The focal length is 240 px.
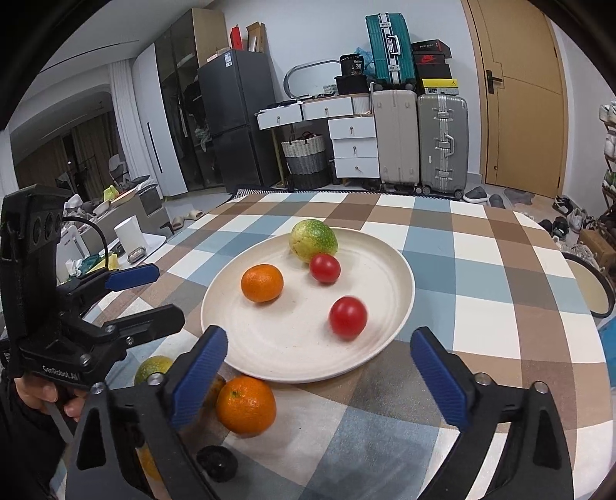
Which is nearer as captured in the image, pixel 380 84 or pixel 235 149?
pixel 380 84

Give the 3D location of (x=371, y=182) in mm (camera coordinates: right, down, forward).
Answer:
(401, -652, 1709)

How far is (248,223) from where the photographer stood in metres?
0.41

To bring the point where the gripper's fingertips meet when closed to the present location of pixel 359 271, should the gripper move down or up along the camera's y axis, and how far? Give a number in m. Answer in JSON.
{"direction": "up", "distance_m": 0.031}

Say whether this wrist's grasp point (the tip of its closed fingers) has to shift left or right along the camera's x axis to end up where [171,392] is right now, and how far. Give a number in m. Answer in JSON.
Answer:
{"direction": "left", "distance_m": 0.050}

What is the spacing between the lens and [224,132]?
1841mm

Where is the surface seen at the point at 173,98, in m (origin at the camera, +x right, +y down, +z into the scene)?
(-1.704, -1.965, 1.819)

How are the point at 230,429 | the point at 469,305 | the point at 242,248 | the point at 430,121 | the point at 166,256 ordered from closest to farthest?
1. the point at 230,429
2. the point at 469,305
3. the point at 242,248
4. the point at 166,256
5. the point at 430,121

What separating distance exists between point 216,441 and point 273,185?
2254mm

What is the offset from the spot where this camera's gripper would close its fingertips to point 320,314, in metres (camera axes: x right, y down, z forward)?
(0.000, 0.006, 0.079)

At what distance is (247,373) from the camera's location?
0.460ft

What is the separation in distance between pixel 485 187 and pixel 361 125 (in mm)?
1183

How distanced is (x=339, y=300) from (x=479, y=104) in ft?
7.10

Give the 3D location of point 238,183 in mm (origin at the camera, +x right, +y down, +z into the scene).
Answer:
(-816, -840, 2176)

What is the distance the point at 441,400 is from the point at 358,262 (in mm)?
194

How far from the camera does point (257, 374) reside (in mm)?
139

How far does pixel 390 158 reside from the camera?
150.1 cm

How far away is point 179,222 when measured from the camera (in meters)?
1.76

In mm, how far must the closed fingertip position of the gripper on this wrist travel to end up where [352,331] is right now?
47

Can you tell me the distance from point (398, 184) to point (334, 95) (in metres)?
0.85

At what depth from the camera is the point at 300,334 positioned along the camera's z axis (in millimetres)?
194

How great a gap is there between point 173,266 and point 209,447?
308 millimetres

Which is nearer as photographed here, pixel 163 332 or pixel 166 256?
pixel 163 332

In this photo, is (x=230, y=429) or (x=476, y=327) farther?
(x=476, y=327)

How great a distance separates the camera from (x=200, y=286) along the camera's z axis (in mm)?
278

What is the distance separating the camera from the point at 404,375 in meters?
0.15

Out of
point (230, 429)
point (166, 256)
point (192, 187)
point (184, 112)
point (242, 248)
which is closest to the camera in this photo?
point (230, 429)
